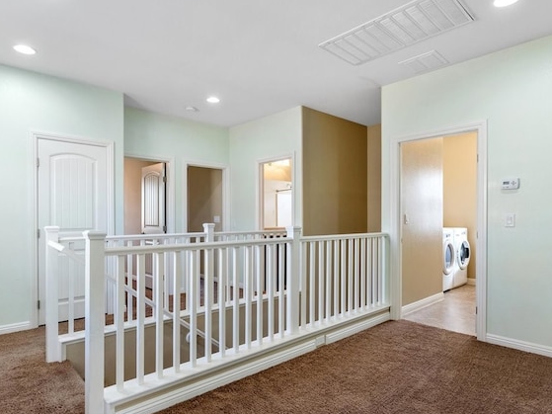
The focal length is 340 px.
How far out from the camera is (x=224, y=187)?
5713 millimetres

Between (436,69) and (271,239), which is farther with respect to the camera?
(436,69)

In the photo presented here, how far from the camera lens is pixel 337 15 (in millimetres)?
2537

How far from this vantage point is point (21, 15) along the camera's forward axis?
2.44 meters

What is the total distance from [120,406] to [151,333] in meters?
1.67

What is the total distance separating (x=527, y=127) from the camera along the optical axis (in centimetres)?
296

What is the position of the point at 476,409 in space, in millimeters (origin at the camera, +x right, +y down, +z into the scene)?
(1171, 1186, 2006)

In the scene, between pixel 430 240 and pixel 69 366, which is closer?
pixel 69 366

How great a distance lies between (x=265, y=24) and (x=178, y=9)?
642mm

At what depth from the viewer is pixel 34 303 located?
333 centimetres

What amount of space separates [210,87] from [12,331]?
3.24m

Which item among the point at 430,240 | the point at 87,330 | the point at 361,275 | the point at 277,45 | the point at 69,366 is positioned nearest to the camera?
the point at 87,330

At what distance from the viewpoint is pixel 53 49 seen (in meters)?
2.95

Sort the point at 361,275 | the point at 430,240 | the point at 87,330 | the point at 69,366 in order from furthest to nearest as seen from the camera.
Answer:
the point at 430,240 → the point at 361,275 → the point at 69,366 → the point at 87,330

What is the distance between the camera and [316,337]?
9.66 feet

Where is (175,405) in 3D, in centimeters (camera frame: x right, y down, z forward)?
(-60, 118, 197)

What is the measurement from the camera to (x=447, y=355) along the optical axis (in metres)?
2.81

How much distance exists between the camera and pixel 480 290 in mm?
3166

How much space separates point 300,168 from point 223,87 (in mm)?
1438

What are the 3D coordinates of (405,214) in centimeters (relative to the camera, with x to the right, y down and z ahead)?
(147, 9, 395)

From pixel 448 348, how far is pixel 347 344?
86 centimetres

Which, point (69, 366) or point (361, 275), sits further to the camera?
point (361, 275)

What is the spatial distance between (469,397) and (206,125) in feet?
15.6
